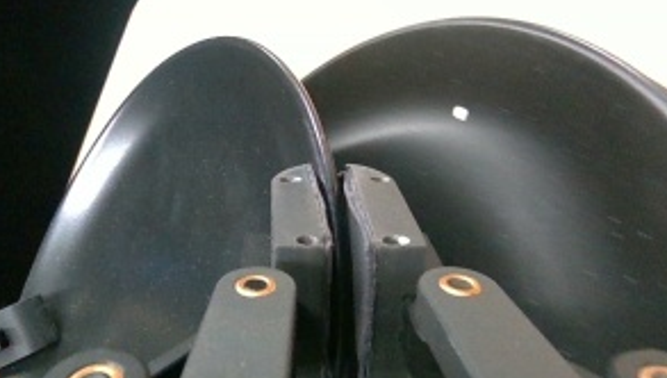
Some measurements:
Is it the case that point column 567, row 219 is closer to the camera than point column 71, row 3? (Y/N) Y
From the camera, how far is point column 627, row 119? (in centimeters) 11.6
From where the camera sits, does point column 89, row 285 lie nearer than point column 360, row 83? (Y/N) N
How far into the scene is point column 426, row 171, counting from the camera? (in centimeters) 16.9
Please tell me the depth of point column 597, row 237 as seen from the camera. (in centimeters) 12.9
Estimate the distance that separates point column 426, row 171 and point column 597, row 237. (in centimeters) 5.6
